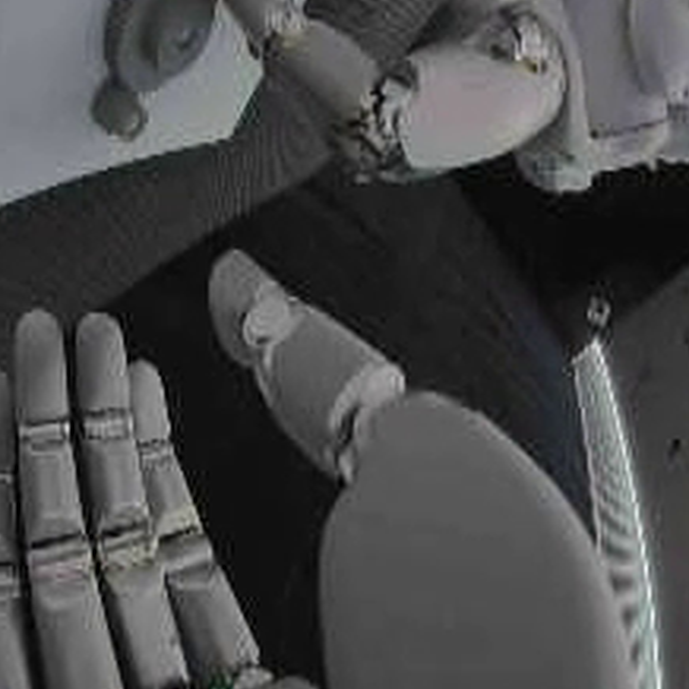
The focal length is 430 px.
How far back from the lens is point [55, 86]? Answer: about 13.8 cm
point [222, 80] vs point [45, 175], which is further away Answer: point [222, 80]
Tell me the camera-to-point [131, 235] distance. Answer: about 29.6 cm
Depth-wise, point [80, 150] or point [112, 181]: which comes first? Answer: point [80, 150]
